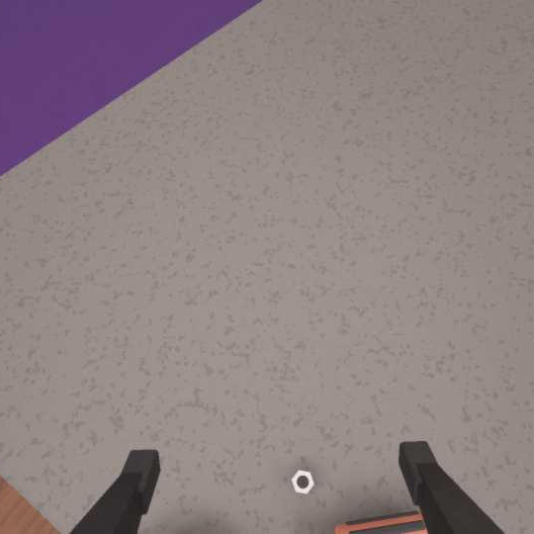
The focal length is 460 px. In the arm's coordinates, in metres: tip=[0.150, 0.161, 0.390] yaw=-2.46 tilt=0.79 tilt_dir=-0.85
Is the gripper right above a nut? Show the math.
Nut: at (310, 482)
Going straight down, the gripper lands at: (294, 490)
Gap right in the image: about 0.014 m
Gap up in the image: about 0.006 m
Image right, in the arm's axes = (cos(yaw), sin(yaw)) = (cos(-2.46), sin(-2.46)) = (-0.777, -0.630)
Image up, in the arm's axes = (-sin(yaw), cos(yaw)) = (0.630, -0.777)
Move = gap right * image right + gap up * image up = 0.014 * (-0.777, -0.630) + 0.006 * (0.630, -0.777) = (-0.007, -0.013) m
New position = tip + move = (0.150, 0.161) + (-0.007, -0.013) = (0.143, 0.148) m
Length of the move = sqrt((-0.007)^2 + (-0.013)^2) = 0.015 m
Lined up (within 0.02 m)? 0.015 < 0.02, so yes
